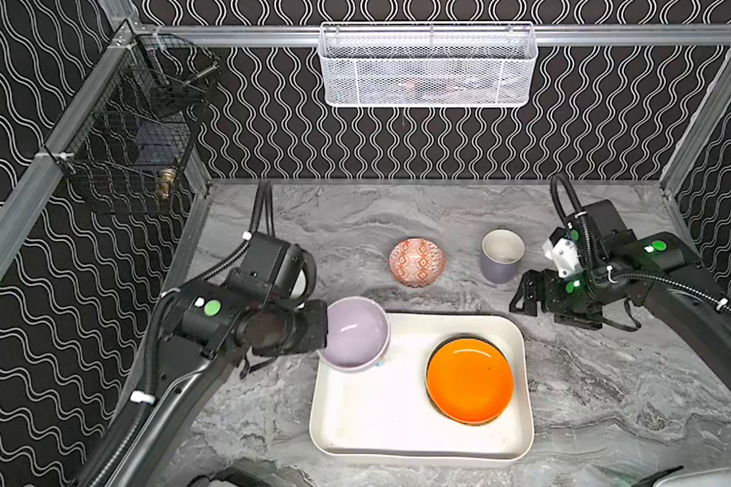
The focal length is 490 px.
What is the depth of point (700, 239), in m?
1.148
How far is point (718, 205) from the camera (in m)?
1.077
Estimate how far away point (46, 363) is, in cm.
73.7
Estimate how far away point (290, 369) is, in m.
0.925
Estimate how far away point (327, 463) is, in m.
0.819
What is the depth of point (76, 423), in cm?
81.3
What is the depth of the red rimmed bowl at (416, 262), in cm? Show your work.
True size ~ 12.6 cm
Edge pixels: (395, 241), (437, 283)
Apparent size = sqrt((437 - 395)**2 + (283 - 241)**2) = 59 px
Depth = focal length * true size / apparent size = 490 * 12.6 / 59 = 104.6 cm
